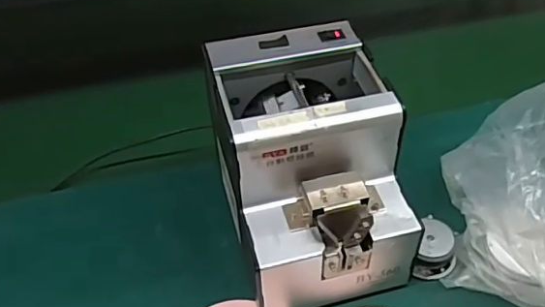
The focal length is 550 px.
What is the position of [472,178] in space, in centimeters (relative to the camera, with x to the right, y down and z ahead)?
(16.9, 2.1, 45.3)

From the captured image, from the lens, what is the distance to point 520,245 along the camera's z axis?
0.395 meters

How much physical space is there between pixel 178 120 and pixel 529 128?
0.351 meters

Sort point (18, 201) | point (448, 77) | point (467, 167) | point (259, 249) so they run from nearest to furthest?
point (259, 249), point (467, 167), point (18, 201), point (448, 77)

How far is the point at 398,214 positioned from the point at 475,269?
0.101 m

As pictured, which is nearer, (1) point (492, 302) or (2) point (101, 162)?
(1) point (492, 302)

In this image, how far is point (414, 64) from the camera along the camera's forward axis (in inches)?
35.57

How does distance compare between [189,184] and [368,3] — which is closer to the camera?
[189,184]

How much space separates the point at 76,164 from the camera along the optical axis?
0.561 m

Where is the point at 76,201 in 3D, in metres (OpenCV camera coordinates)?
(-0.186, 0.047, 0.534)

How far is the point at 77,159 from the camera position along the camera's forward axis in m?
0.564

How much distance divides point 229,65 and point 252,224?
0.404ft

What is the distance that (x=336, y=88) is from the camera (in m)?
0.462

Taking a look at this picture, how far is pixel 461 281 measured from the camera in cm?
44.3

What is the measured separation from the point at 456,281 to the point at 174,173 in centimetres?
28.7

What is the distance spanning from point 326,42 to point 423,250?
7.34 inches

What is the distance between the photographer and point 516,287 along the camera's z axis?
423 mm

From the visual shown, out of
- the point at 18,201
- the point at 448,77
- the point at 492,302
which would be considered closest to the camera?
the point at 492,302

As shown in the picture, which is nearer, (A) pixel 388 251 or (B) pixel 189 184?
(A) pixel 388 251

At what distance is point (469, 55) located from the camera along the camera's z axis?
34.62 inches

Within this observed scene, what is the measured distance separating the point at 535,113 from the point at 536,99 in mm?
19

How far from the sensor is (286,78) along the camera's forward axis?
0.441 m

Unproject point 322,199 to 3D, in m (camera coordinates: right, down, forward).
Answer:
(0.036, 0.032, 0.383)
